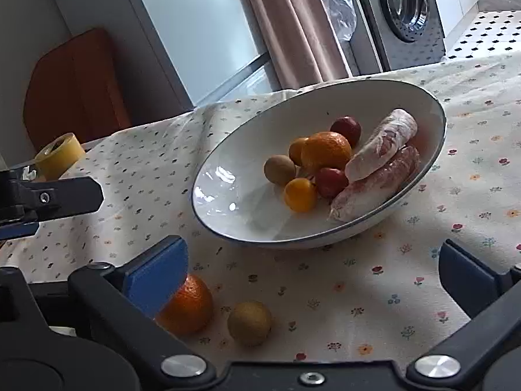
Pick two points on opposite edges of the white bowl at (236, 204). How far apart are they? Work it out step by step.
Real size: about 19.1 cm
Edges: (197, 216), (445, 117)
Size in pixels = sqrt((445 - 197)^2 + (216 - 117)^2) = 267 px
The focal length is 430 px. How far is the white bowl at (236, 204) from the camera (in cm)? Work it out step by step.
Depth = focal length * real size / size in pixels = 430 * 19.1 / 267 = 30.8 cm
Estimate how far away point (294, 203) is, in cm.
30.9
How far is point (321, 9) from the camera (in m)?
1.322
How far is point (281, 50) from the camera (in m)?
1.284
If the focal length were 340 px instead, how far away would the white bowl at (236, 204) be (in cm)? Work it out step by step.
Depth = focal length * real size / size in pixels = 340 * 19.1 / 267 = 24.3 cm
